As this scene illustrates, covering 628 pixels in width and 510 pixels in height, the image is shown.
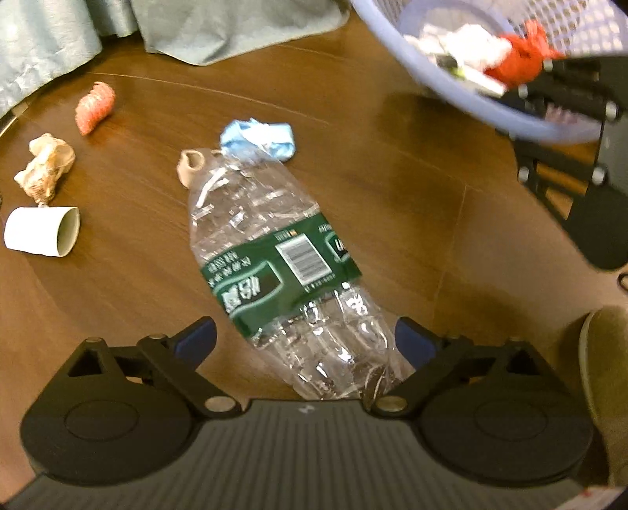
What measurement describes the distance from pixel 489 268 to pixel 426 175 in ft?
0.306

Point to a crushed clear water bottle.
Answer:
(283, 271)

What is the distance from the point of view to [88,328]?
17.1 cm

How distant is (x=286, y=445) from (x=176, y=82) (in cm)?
39.4

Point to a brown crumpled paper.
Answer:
(44, 166)

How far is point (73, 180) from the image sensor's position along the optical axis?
0.233 meters

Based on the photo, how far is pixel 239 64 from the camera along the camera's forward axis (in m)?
0.313

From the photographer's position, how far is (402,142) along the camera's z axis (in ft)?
0.817

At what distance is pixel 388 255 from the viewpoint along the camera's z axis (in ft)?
0.655

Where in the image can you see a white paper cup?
(41, 231)

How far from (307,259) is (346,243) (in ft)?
0.146

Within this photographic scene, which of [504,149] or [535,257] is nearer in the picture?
[535,257]

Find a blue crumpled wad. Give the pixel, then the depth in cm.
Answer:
(259, 138), 20.1 cm

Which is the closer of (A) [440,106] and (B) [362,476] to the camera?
(B) [362,476]

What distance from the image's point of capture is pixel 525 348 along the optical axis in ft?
0.245

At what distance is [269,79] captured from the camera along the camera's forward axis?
0.963 ft

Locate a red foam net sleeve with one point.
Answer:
(95, 106)

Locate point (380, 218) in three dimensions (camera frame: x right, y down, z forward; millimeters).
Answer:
(51, -26, 213)

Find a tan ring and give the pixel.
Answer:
(190, 165)

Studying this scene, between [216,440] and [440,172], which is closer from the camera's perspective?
[216,440]

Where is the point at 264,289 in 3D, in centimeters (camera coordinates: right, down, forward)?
(-2.5, 1.9, 15.8)

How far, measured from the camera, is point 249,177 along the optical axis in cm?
19.3

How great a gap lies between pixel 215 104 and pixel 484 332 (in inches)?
12.76
